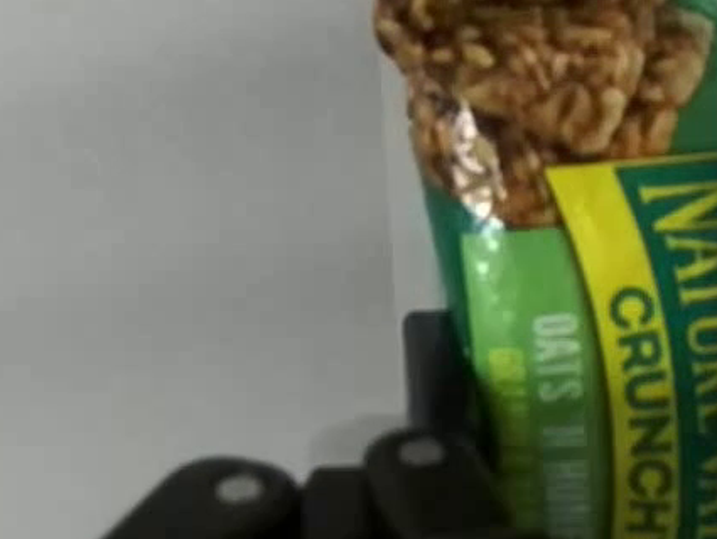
Where along the depth axis is the green wrapped granola bar at pixel <581, 169>, counting from the camera, in meters? -> 0.142 m or so.
Estimate depth: the spot at pixel <513, 112>. Report lengths in meters. -> About 0.141 m from the camera.
How far is the spot at pixel <240, 130> from me, looking through this camera, in meters? -> I'd estimate 0.317 m.
Looking at this photo, what's the depth of the spot at pixel <377, 321>, in meters? -> I'd say 0.344 m.
camera to the spot at pixel <108, 65> longer than camera to the spot at pixel <441, 102>? -> Yes.
Tell me the distance from the viewpoint to the spot at pixel <358, 223>. Report lengths in meters. -> It's roughly 0.329 m from the lens.
what is distance between the green wrapped granola bar at pixel <581, 169> and the spot at pixel <358, 223>
Report lengths in meters. -> Straight line: 0.189 m.
Looking at this photo, what's the depth of the spot at pixel <574, 38>, in meters? -> Its depth is about 0.140 m.
